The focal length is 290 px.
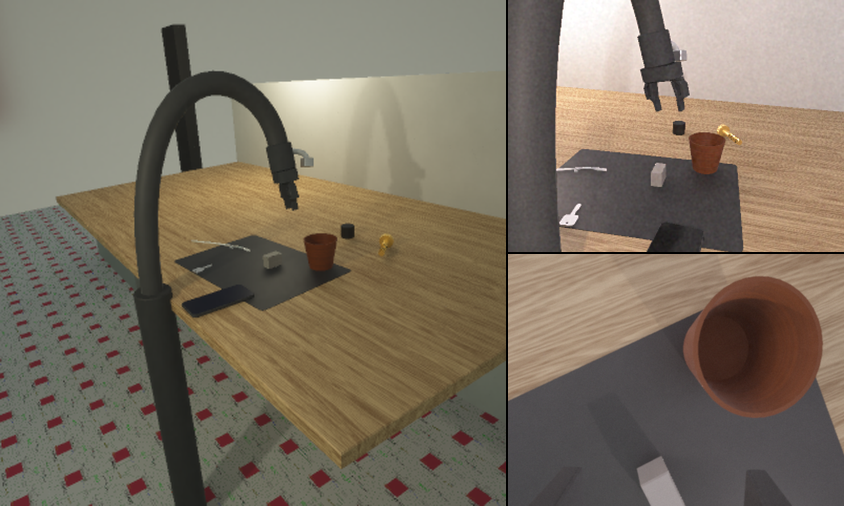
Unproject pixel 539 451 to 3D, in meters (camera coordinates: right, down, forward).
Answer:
(-0.107, 0.056, 0.229)

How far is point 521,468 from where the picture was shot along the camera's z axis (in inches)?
8.95

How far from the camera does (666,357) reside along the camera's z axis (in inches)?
9.55

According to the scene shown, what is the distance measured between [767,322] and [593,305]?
0.134 meters

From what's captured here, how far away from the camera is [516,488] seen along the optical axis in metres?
0.228

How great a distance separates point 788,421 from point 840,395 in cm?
6.0

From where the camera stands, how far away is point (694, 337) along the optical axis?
0.553 ft

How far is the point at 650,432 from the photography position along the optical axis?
0.809ft

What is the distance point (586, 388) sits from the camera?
23.2 centimetres

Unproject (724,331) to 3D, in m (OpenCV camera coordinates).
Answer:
(0.041, -0.040, 0.247)

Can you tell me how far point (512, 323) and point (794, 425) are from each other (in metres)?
0.254

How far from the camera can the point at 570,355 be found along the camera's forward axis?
8.96 inches

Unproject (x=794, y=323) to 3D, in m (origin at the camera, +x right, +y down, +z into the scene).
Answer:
(0.080, -0.038, 0.199)

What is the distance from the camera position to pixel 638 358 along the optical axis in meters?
0.238

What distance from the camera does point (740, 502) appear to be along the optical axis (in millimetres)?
272
